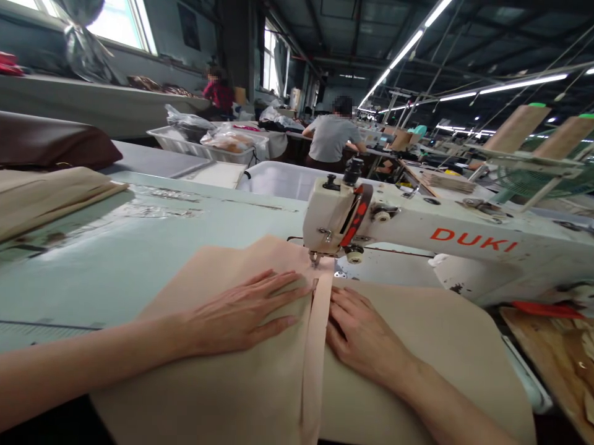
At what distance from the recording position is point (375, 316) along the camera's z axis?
24.0 cm

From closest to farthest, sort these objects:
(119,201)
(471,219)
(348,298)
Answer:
(471,219) → (348,298) → (119,201)

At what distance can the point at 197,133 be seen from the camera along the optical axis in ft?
4.68

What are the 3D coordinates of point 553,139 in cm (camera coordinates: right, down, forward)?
(52.1, -22.6, 30.2)

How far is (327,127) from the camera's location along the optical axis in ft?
4.95

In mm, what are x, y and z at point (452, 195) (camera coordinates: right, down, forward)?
(904, -208, 973)

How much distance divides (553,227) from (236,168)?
37.34 inches

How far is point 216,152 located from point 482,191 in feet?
6.90

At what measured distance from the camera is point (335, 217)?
21.6cm

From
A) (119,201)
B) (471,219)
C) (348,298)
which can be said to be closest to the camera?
(471,219)

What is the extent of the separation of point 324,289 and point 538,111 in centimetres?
54.4

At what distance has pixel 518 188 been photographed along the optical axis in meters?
0.63

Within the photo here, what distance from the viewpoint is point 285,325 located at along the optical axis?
25.1cm

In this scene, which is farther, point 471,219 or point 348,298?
point 348,298

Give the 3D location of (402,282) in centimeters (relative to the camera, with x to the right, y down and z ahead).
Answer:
(20.3, 15.4, 34.0)

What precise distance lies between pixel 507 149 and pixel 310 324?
0.55 m

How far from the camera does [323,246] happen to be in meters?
0.27

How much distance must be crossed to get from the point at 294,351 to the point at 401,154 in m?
2.25

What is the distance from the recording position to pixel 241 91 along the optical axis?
3.92 meters

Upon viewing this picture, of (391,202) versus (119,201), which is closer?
(391,202)

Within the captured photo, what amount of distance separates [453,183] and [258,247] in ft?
4.42

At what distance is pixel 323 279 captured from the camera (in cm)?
31.9

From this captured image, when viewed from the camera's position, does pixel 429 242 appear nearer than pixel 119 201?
Yes
